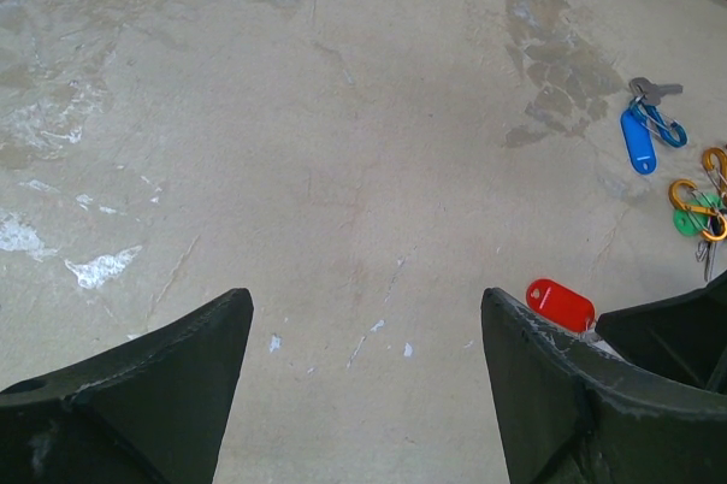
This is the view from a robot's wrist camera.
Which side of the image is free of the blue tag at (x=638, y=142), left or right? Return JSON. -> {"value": "left"}
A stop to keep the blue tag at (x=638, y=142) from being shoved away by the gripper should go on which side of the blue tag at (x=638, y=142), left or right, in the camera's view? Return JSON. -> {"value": "right"}
